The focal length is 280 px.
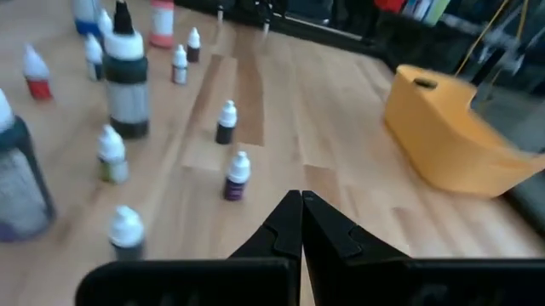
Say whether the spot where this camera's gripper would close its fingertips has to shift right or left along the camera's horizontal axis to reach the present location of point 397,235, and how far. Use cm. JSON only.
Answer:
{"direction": "right", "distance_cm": 10.4}

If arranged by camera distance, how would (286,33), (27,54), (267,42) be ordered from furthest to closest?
(286,33), (267,42), (27,54)

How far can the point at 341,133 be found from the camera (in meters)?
0.377

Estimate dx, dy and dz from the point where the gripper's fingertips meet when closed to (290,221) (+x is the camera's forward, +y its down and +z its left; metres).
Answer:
(-0.032, 0.000, 0.007)

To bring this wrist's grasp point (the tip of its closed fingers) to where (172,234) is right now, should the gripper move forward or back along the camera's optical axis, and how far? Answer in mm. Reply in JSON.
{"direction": "forward", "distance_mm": 93}

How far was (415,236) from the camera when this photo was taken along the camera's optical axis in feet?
0.872

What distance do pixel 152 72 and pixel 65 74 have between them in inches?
3.75

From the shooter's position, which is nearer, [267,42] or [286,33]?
[267,42]

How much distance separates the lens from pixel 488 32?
292.4cm

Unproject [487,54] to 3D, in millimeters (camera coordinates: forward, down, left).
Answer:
(3065, -1117, -2368)

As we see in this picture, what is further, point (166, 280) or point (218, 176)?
point (218, 176)

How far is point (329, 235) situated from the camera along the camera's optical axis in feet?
0.224

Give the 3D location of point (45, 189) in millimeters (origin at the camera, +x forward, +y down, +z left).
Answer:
(170, 22, 145)

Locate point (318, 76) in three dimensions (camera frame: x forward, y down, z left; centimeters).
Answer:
(51.1, -14.3, -7.8)

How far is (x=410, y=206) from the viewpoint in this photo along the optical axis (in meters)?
0.299

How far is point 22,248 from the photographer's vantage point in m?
0.169

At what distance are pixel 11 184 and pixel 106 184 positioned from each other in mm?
75

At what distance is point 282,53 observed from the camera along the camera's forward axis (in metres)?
0.553

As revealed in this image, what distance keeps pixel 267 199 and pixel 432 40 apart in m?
3.187

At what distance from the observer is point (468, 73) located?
3254 mm

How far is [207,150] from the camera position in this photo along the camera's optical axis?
0.282m

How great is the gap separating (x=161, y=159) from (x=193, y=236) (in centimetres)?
8.8

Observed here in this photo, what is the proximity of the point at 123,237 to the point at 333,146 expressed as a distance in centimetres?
25.6

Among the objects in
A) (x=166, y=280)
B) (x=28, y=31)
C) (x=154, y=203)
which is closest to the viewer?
(x=166, y=280)

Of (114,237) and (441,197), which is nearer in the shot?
(114,237)

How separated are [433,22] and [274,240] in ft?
9.817

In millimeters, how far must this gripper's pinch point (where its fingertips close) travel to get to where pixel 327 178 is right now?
193
